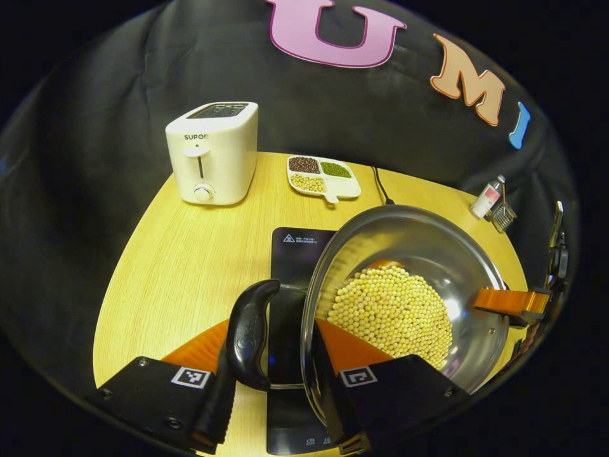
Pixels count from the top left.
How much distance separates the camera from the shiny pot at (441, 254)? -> Around 20.9cm
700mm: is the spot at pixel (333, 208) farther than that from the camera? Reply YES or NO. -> NO
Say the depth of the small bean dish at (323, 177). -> Around 42.0cm
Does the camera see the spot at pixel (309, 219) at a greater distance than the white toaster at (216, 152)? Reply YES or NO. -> YES
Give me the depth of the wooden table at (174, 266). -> Around 22.7cm
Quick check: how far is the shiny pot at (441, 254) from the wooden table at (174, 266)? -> Around 34.7cm
